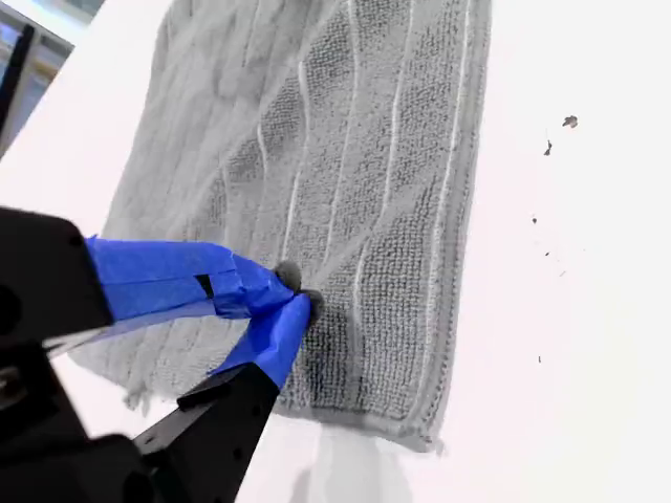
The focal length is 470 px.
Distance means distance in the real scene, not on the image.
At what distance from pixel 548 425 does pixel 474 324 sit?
0.095 ft

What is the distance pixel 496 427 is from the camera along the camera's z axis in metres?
0.114

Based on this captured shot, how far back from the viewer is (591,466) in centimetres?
9.9

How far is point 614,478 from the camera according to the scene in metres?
0.096

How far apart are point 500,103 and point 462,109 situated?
1.1 centimetres

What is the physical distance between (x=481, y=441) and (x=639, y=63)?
0.324ft

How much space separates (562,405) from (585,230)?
41 millimetres

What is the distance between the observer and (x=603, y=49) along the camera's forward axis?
12.3cm

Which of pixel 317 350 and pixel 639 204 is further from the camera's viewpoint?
pixel 317 350

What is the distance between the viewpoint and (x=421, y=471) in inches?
4.83

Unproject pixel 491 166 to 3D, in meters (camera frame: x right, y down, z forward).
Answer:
(0.042, -0.024, 0.132)

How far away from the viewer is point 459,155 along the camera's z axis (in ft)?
0.437

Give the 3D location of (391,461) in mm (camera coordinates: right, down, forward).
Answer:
(14, 57, 129)

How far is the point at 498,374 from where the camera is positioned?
11.6 centimetres

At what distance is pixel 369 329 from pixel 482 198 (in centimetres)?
4.8

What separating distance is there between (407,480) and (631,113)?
4.20 inches

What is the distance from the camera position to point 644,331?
3.91 inches

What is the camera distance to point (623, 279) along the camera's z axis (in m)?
0.104

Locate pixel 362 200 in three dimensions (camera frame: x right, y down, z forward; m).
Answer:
(0.007, -0.016, 0.151)

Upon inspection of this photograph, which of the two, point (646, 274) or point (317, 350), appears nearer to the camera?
point (646, 274)
